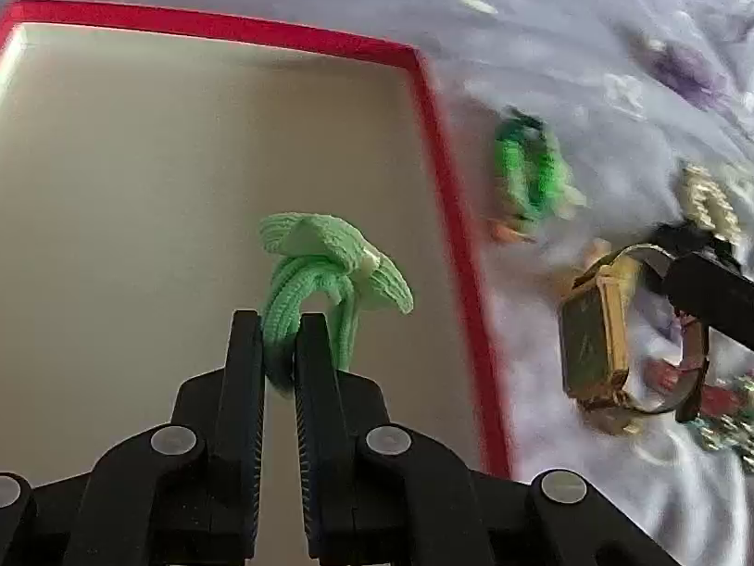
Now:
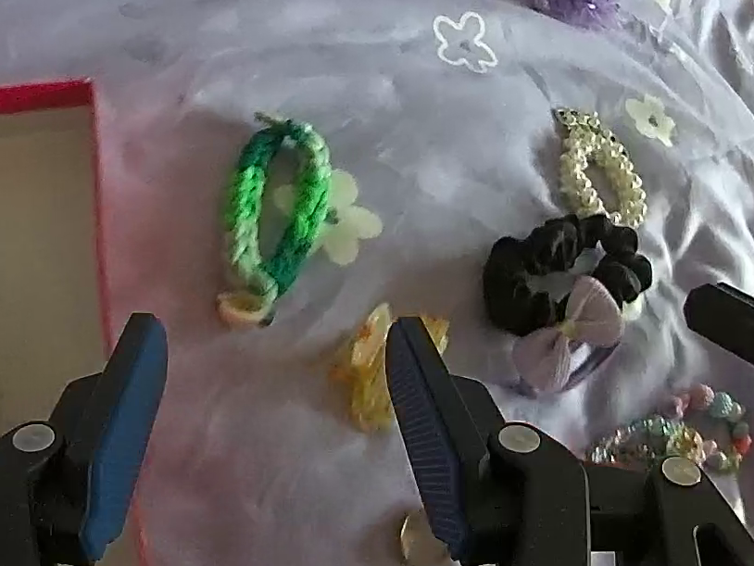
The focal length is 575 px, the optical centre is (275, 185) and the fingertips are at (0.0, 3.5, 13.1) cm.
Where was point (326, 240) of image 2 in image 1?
[554, 201]
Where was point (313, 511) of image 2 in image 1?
[555, 379]
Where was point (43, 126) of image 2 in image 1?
[359, 74]
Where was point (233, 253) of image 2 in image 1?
[509, 191]
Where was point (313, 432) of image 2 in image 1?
[553, 325]
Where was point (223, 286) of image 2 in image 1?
[497, 213]
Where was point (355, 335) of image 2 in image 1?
[575, 268]
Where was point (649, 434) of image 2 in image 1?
[739, 388]
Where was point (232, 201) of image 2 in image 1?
[500, 159]
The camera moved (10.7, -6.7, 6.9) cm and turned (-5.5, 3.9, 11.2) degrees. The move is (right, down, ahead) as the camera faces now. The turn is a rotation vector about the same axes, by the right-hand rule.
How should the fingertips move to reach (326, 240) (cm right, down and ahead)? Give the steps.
Match in image 1: (554, 201)
Lens distortion: too large to triangulate
Depth by eye ≈ 22.2 cm
Right of the camera = (x - centre x) * depth / focal length = (326 - 275) * 22.2 / 575 = 2.0 cm
Down from the camera = (y - centre y) * depth / focal length = (240 - 185) * 22.2 / 575 = 2.1 cm
Offset = (right, down, depth) - fingertips = (2.0, 2.1, 22.2) - (0.0, 3.5, 13.1) = (2.0, -1.4, 9.1) cm
Between the fingers? no
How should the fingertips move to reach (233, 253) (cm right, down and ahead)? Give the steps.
Match in image 1: (509, 191)
Lens distortion: too large to triangulate
Depth by eye ≈ 19.8 cm
Right of the camera = (x - centre x) * depth / focal length = (233 - 275) * 19.8 / 575 = -1.4 cm
Down from the camera = (y - centre y) * depth / focal length = (253 - 185) * 19.8 / 575 = 2.3 cm
Offset = (right, down, depth) - fingertips = (-1.4, 2.3, 19.8) - (0.0, 3.5, 13.1) = (-1.4, -1.2, 6.7) cm
Between the fingers? no
